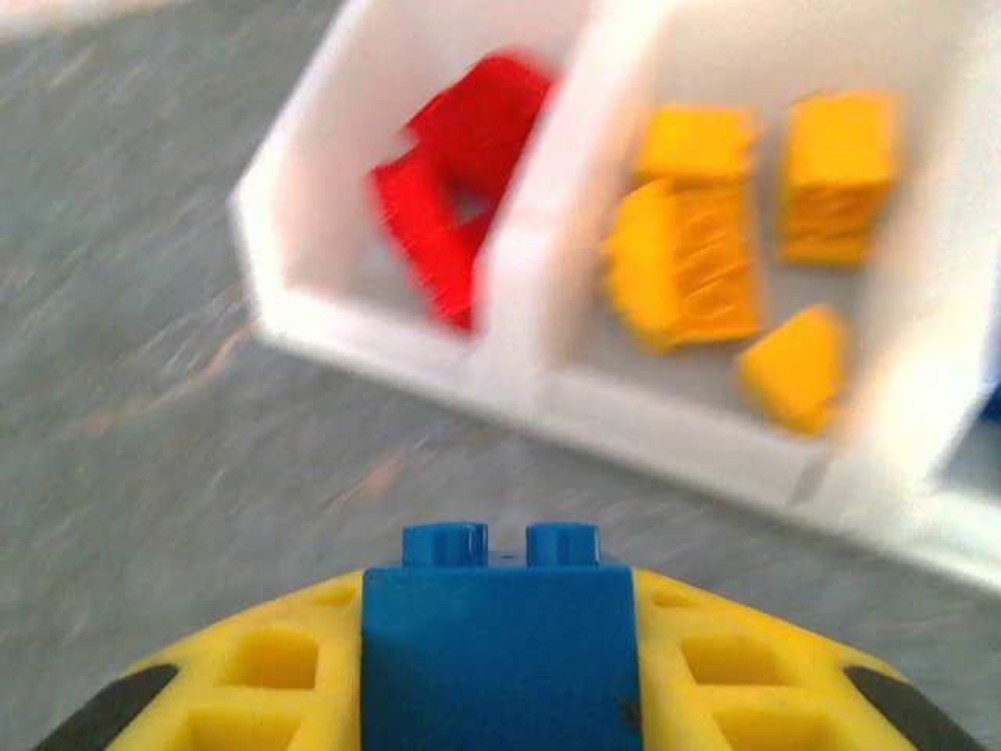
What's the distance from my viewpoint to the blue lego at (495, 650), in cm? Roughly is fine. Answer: About 7 cm.
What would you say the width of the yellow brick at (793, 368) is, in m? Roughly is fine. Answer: About 0.03 m.
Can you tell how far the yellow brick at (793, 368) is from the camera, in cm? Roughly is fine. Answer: About 21 cm.
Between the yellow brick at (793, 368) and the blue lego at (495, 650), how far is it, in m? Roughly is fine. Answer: About 0.17 m.
